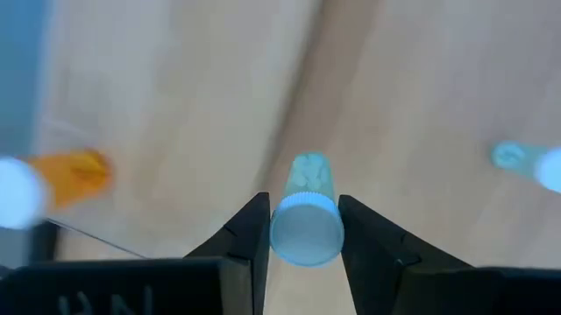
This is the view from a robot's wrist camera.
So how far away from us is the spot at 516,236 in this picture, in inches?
9.4
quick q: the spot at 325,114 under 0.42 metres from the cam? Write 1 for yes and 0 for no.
1
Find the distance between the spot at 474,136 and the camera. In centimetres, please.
22.8
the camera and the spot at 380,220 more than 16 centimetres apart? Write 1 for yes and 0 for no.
0
